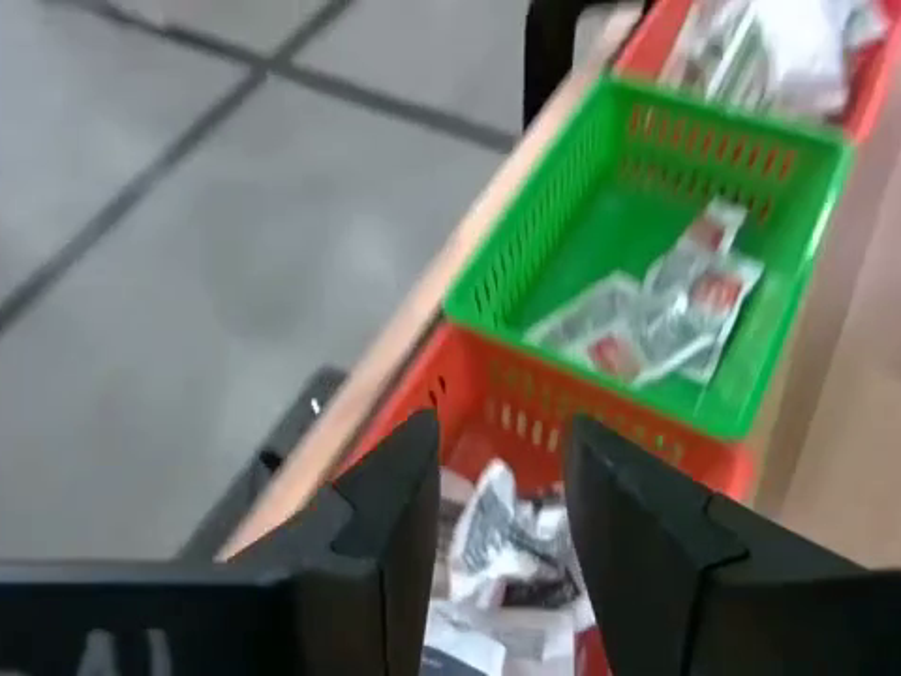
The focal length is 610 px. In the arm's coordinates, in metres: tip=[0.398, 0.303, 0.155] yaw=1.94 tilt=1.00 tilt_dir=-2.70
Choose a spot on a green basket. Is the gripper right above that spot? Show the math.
Green basket: pixel (654, 151)
Spot straight below the gripper: (528, 595)
Error right in the image ≈ 0.075 m
Error up in the image ≈ 0.199 m
Image right, in the arm's axes = (cos(yaw), sin(yaw)) = (cos(1.94), sin(1.94)) = (-0.361, 0.933)
Image up, in the arm's axes = (-sin(yaw), cos(yaw)) = (-0.933, -0.361)
Move = error right · image right + error up · image up = 0.075 · (-0.361, 0.933) + 0.199 · (-0.933, -0.361) = (-0.213, -0.002) m
Target = tip + move = (0.398, 0.303) + (-0.213, -0.002) = (0.185, 0.301) m
Distance to move = √((-0.213)² + (-0.002)²) = 0.213 m
Lined up (within 0.02 m)? 0.213 ≥ 0.02, so no
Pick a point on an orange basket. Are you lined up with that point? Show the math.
Orange basket: pixel (646, 53)
Spot straight below the gripper: (528, 595)
Error right in the image ≈ 0.077 m
Error up in the image ≈ 0.247 m
Image right, in the arm's axes = (cos(yaw), sin(yaw)) = (cos(1.94), sin(1.94)) = (-0.361, 0.933)
Image up, in the arm's axes = (-sin(yaw), cos(yaw)) = (-0.933, -0.361)
Move = error right · image right + error up · image up = 0.077 · (-0.361, 0.933) + 0.247 · (-0.933, -0.361) = (-0.258, -0.017) m
Target = tip + move = (0.398, 0.303) + (-0.258, -0.017) = (0.140, 0.286) m
Distance to move = √((-0.258)² + (-0.017)²) = 0.259 m
Lined up (within 0.02 m)? 0.259 ≥ 0.02, so no
